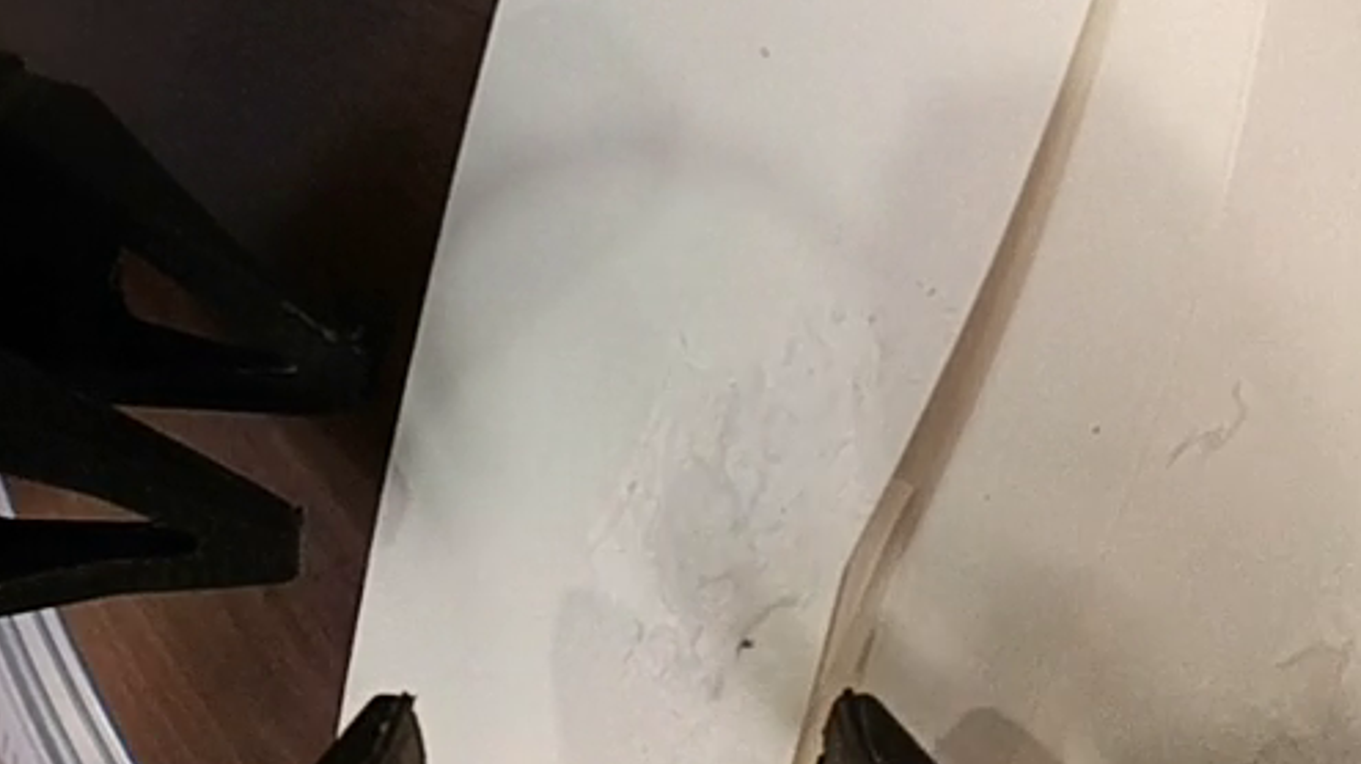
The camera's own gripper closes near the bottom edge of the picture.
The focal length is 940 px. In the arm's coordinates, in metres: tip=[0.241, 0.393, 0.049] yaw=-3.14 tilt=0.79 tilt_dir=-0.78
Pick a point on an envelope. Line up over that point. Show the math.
Envelope: pixel (952, 309)
Spot straight below the gripper: (756, 670)
Offset right in the image: about 0.027 m
Offset up in the image: about 0.048 m
Image right, in the arm's axes = (cos(yaw), sin(yaw)) = (cos(-3.14), sin(-3.14)) = (-1.000, -0.002)
Image up, in the arm's axes = (-sin(yaw), cos(yaw)) = (0.002, -1.000)
Move = offset right * image right + offset up * image up = 0.027 * (-1.000, -0.002) + 0.048 * (0.002, -1.000) = (-0.027, -0.048) m
Goal = tip + move = (0.241, 0.393) + (-0.027, -0.048) = (0.214, 0.345) m
Length of the move = sqrt((-0.027)^2 + (-0.048)^2) = 0.055 m
Lined up already (within 0.02 m)? 0.055 >= 0.02, so no
